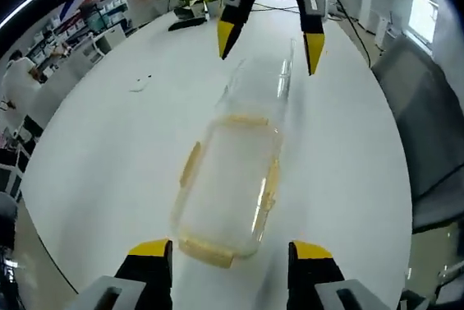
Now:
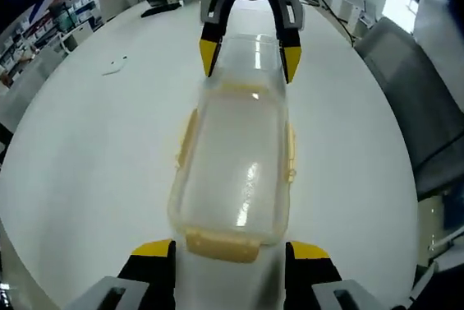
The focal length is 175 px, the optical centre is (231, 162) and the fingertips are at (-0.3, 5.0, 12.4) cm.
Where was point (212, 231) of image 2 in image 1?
[198, 240]
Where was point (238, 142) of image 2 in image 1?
[234, 170]
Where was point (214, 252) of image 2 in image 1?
[201, 257]
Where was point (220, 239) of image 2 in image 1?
[203, 247]
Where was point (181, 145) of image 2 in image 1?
[184, 168]
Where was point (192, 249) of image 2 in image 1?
[185, 252]
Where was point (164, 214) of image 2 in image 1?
[167, 221]
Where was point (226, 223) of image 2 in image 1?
[211, 234]
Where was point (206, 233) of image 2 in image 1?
[194, 241]
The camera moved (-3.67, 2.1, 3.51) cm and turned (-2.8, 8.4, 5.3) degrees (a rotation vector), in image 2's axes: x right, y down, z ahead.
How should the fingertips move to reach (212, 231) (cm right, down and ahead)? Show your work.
Same point in image 1: (198, 240)
Lens distortion: small
Corrected for the turn = (198, 240) rotated by (2.8, -8.4, -5.3) degrees = (179, 236)
Parallax in x = 179 − 212 = -33 px
Pixels from centre = 179 − 231 = -52 px
Depth = (focal length × move right − pixels from centre × move ahead) / parallax = (175 × (-3.67) − (-52) × 3.51) / (-33) = (-642.25 − (-182.52)) / (-33) = -459.73 / (-33) = 13.9 cm
Right of the camera ≈ -1.6 cm
Down from the camera ≈ 5.8 cm
Offset = (right, down, depth) − fingertips = (-1.6, 5.8, 13.9) − (-0.3, 5.0, 12.4) = (-1.3, 0.8, 1.5) cm
Would the fingertips close on that exact spot? maybe
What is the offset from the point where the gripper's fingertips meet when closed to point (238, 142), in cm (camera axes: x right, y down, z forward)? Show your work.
Same point in image 1: (234, 170)
Lens distortion: small
Corrected for the turn = (234, 170) rotated by (2.8, -8.4, -5.3) degrees = (209, 162)
Parallax in x = 209 − 238 = -29 px
Pixels from centre = 209 − 231 = -22 px
Depth = (focal length × move right − pixels from centre × move ahead) / parallax = (175 × (-3.67) − (-22) × 3.51) / (-29) = (-642.25 − (-77.22)) / (-29) = -565.03 / (-29) = 19.5 cm
Right of the camera = (x − centre x) × depth / focal length = (238 − 231) × 19.5 / 175 = 0.8 cm
Down from the camera = (y − centre y) × depth / focal length = (142 − 162) × 19.5 / 175 = -2.2 cm
Offset = (right, down, depth) − fingertips = (0.8, -2.2, 19.5) − (-0.3, 5.0, 12.4) = (1.1, -7.2, 7.1) cm
Would the fingertips close on that exact spot? no
